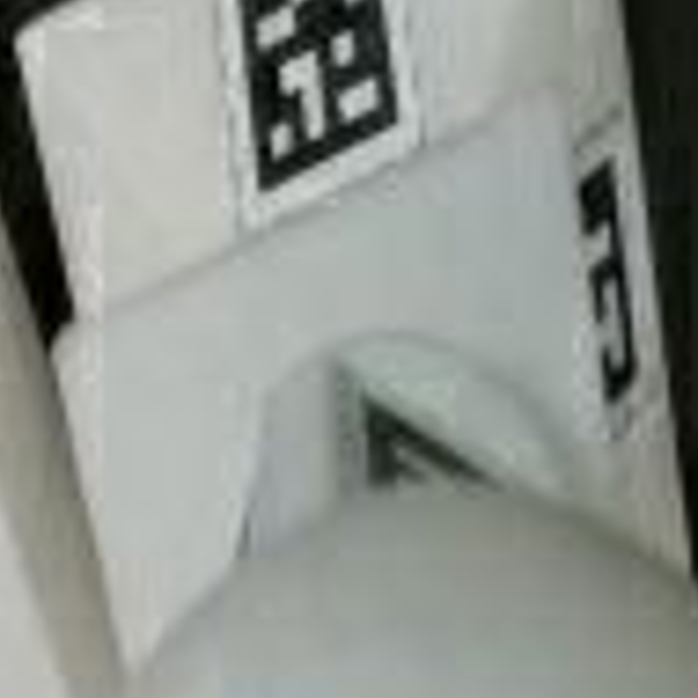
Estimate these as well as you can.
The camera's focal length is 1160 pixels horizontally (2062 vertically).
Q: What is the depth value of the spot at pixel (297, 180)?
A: roughly 0.162 m
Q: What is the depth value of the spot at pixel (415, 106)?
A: roughly 0.161 m
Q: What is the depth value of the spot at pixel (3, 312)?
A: roughly 0.175 m
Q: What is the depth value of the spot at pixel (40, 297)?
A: roughly 0.188 m
